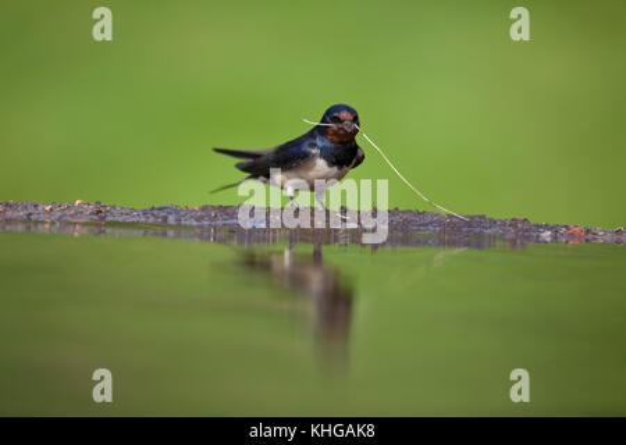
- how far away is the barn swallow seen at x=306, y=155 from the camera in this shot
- Approximately 1031 mm.
